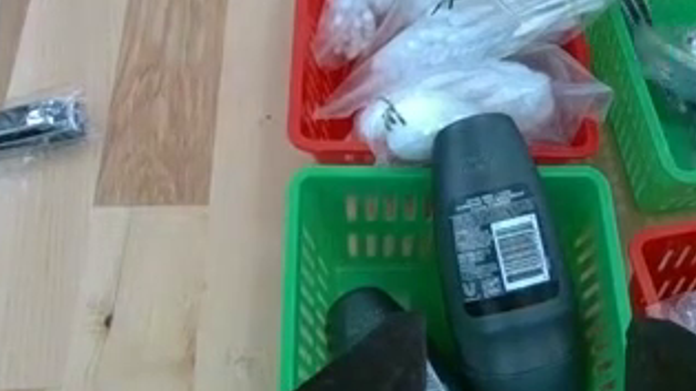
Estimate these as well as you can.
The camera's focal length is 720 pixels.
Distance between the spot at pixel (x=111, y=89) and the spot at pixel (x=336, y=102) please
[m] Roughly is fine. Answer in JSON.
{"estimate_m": 0.12}
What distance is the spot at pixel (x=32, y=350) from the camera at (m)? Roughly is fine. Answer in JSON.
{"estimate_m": 0.28}
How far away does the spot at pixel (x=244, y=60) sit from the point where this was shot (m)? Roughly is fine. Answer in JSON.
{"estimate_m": 0.35}
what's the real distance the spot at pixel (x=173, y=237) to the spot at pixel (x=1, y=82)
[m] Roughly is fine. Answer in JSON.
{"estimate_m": 0.11}
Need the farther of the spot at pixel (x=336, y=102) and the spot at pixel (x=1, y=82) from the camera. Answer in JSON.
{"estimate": "spot at pixel (x=1, y=82)"}
